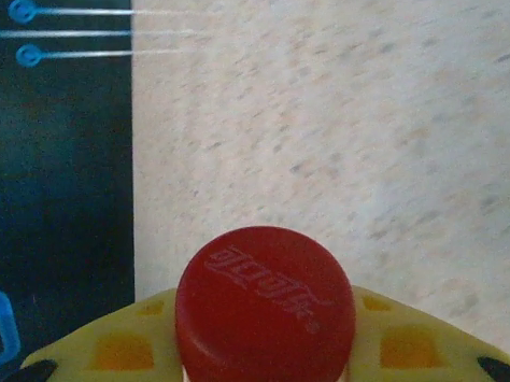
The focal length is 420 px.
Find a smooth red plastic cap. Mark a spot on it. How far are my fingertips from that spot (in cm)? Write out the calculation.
Where the fingertips would meet: pixel (265, 314), depth: about 9.3 cm
Smooth red plastic cap: pixel (265, 307), depth: about 7.3 cm
Ahead = object depth - fingertip depth = 7.3 - 9.3 = -2.0 cm
Right of the fingertips: about 0.0 cm
Down from the fingertips: about -0.9 cm
Total distance = sqrt(ahead^2 + right^2 + down^2) = sqrt((-2.0)^2 + 0.0^2 + (-0.9)^2) = 2.2 cm
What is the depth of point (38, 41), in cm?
34.4
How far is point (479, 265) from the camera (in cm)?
11.4
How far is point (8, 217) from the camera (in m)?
0.415
